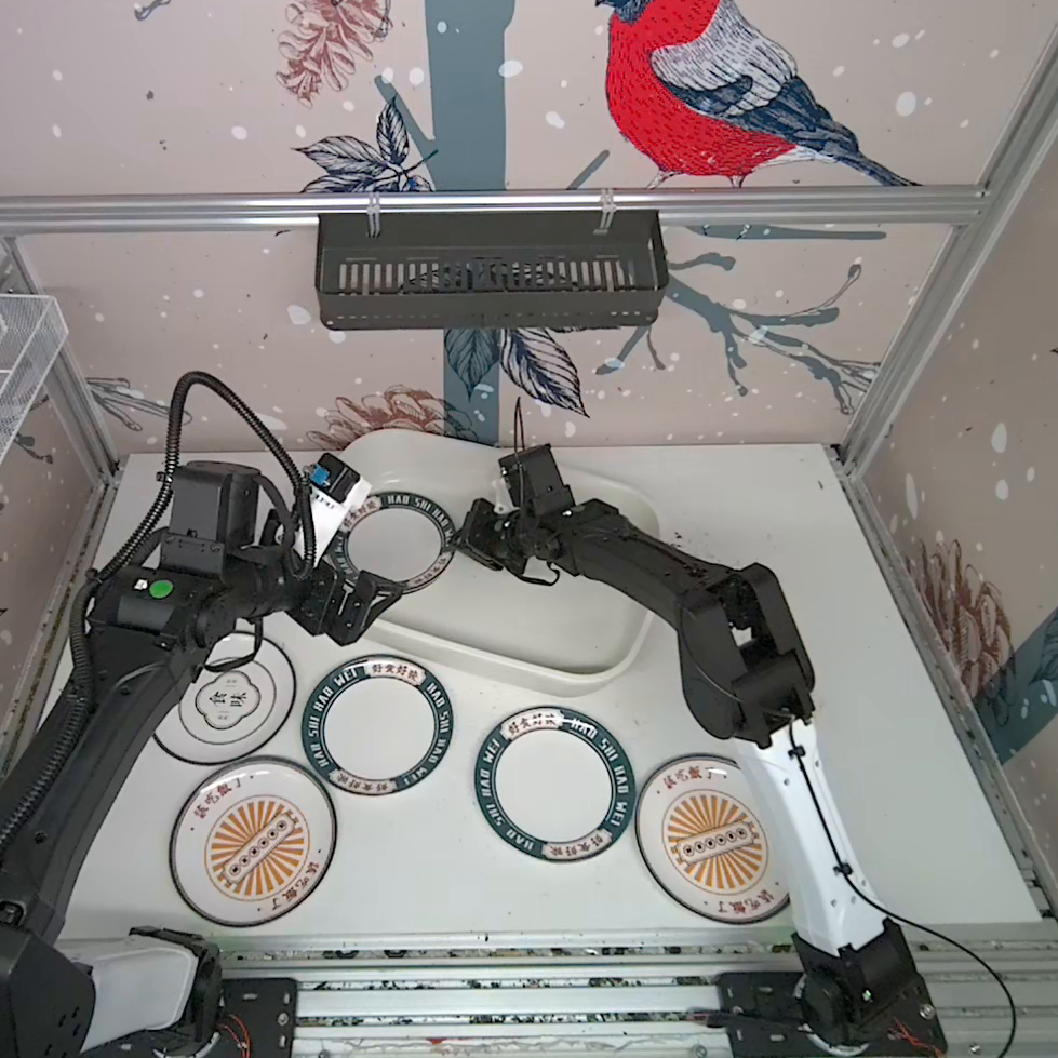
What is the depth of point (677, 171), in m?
0.945
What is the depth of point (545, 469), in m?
0.885
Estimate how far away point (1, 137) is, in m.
0.901
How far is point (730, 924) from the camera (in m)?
0.797
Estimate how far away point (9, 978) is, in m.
0.378
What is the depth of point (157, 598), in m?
0.538
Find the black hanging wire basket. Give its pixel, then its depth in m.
(418, 269), 1.080 m
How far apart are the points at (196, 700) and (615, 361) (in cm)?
74.6
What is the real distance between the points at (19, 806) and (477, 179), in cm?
82.7
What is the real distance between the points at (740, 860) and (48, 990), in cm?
69.0
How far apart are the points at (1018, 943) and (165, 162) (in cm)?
126.7
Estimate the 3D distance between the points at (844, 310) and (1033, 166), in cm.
24.8
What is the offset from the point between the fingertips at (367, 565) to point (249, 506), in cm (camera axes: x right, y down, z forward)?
-7.7, -5.5, -16.4
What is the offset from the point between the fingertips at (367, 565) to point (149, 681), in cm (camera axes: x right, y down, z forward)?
-11.4, 5.9, -27.3
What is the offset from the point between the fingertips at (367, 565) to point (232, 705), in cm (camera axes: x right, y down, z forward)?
-18.3, 18.1, 19.1
